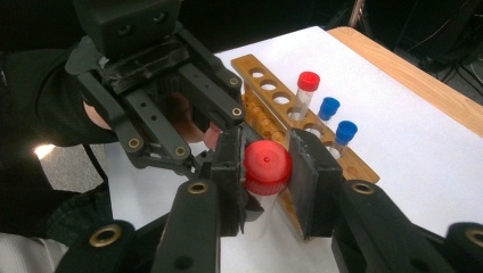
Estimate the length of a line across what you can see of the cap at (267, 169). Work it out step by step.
Actual span ~ 2.0 cm
Edges: (267, 140), (267, 195)
Apparent span = 195 - 140 = 55 px
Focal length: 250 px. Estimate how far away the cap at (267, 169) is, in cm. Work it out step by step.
Distance from the camera = focal length * actual span / apparent span = 250 * 2.0 / 55 = 9.1 cm
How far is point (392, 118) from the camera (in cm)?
38.3
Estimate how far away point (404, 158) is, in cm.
33.6
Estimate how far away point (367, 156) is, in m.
0.34
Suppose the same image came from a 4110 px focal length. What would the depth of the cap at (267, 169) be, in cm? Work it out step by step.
Distance from the camera = focal length * actual span / apparent span = 4110 * 2.0 / 55 = 149.5 cm
